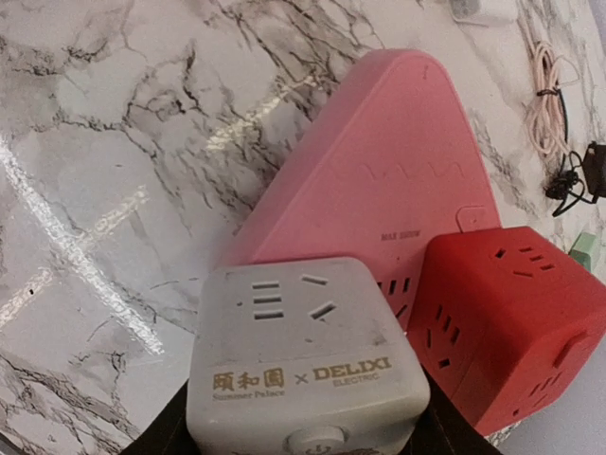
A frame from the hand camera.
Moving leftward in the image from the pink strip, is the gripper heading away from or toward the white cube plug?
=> toward
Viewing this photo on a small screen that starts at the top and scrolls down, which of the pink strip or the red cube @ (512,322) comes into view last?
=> the red cube
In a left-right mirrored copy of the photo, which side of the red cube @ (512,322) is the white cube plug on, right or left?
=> right
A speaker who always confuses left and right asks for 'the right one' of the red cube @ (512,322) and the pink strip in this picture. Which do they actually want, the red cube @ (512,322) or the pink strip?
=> the pink strip
